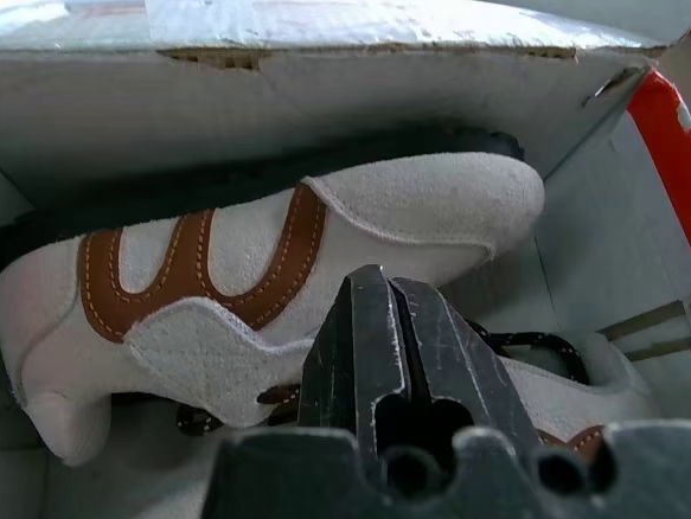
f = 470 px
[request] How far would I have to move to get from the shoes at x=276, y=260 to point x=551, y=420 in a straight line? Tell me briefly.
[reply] Measured in 3D, the distance from the shoes at x=276, y=260 to point x=551, y=420 is 0.086 metres.
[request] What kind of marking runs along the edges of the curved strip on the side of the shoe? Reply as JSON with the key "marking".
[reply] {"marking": "stitching"}
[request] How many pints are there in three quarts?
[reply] There are six pints in three quarts.
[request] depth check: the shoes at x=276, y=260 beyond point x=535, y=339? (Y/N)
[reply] N
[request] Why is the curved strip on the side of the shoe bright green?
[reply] The curved strip on the side of the shoe is brown, not bright green.
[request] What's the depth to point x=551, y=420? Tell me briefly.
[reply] Along the camera's viewing axis, point x=551, y=420 is 0.123 metres out.
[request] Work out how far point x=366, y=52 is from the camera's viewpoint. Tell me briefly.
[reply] In this image, the depth of point x=366, y=52 is roughly 0.112 metres.
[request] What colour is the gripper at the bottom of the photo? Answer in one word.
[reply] Black
